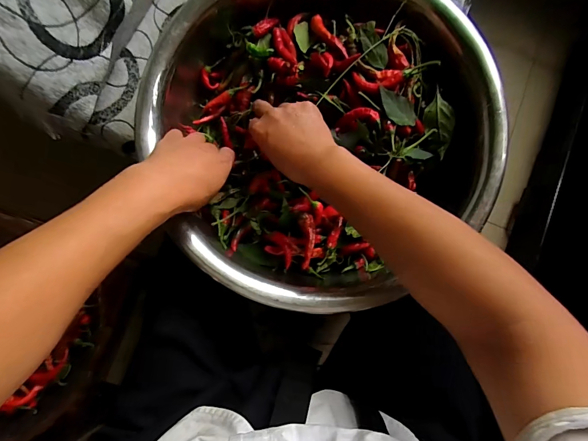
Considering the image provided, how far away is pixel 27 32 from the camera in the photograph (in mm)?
379

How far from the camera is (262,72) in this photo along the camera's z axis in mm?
413

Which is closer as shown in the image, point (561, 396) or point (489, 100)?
point (561, 396)

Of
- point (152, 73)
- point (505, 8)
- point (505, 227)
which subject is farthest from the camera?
point (505, 8)

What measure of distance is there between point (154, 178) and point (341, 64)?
0.261 m

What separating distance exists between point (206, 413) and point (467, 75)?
46.7 centimetres

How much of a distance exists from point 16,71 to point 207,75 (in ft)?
0.704

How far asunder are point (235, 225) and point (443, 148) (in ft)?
0.882

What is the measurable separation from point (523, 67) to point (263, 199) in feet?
3.470

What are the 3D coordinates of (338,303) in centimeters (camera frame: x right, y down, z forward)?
(4.6, 8.4, 33.9)

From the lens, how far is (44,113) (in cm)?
46.0

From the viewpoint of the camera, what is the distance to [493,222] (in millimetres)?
942

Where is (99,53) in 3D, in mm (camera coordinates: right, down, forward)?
(-262, -226, 451)

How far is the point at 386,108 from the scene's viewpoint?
1.250ft

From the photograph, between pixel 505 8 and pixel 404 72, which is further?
pixel 505 8

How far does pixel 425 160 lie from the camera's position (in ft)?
1.342

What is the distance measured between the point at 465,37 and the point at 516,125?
2.519 ft

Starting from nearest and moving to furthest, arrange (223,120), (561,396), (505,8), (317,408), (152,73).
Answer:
(561,396) < (317,408) < (152,73) < (223,120) < (505,8)

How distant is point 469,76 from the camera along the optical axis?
38.5cm

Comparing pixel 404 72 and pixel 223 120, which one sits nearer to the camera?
pixel 404 72

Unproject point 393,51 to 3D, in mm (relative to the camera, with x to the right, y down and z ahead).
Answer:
(118, -199, 394)

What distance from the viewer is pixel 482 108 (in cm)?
38.1

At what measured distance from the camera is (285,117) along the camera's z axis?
1.136ft
